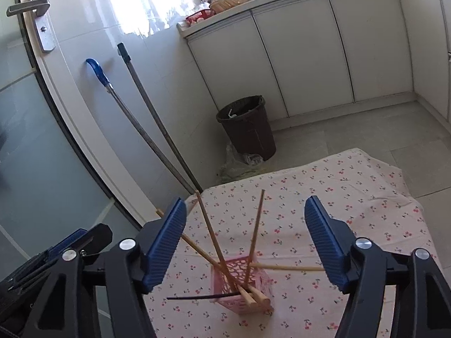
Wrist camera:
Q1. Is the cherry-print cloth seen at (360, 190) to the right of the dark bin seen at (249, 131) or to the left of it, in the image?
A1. right

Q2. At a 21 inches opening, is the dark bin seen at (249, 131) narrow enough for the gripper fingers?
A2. yes

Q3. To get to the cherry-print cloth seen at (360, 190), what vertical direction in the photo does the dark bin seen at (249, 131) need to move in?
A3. down

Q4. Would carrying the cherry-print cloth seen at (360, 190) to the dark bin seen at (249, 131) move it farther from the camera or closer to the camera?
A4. farther

